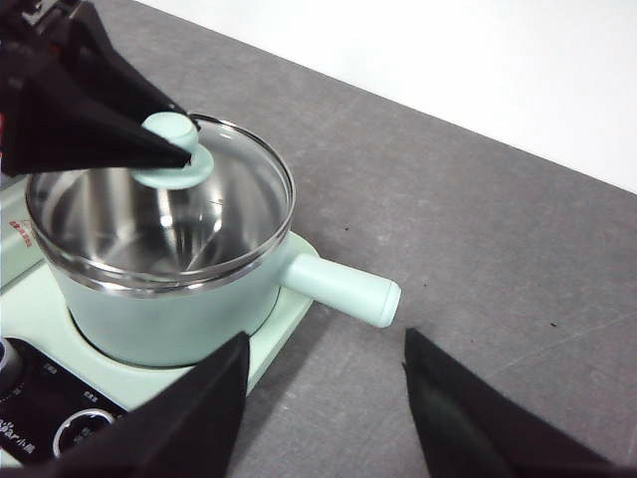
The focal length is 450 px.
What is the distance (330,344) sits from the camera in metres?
0.394

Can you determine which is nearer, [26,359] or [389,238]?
[26,359]

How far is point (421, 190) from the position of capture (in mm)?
560

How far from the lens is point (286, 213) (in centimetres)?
28.8

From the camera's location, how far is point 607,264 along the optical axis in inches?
20.25

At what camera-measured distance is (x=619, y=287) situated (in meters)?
0.493

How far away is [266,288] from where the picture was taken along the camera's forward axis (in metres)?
0.295

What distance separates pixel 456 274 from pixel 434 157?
204 millimetres

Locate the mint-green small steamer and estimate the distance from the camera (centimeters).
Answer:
(149, 309), 24.8 centimeters

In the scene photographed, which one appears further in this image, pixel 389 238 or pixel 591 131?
pixel 591 131

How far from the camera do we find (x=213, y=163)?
0.292m

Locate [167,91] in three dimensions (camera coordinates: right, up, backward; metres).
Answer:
(-0.222, 0.205, -0.631)

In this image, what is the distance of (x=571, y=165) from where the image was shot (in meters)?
0.638

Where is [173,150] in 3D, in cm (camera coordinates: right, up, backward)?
(-8.4, 4.8, -24.8)

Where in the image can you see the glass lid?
(239,178)

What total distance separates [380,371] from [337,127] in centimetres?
36.6

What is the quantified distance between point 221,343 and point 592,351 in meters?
0.349

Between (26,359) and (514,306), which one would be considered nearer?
(26,359)
